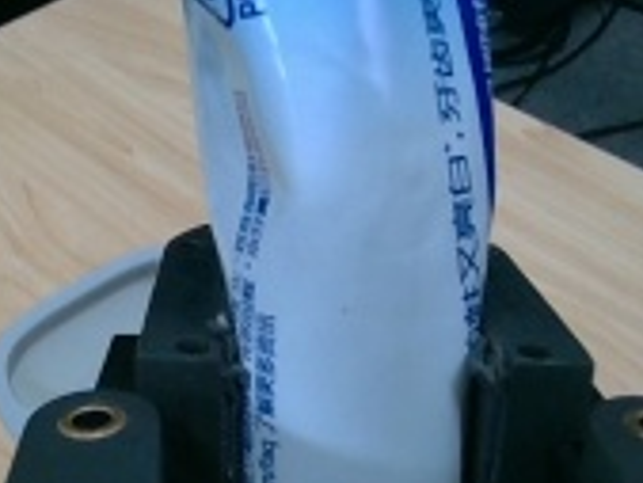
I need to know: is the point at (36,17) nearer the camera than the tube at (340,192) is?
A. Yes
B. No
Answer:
B
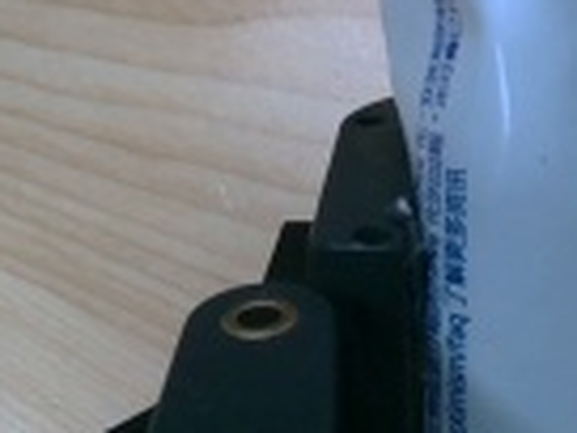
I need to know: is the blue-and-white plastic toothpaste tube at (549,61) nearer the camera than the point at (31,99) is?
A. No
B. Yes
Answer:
B
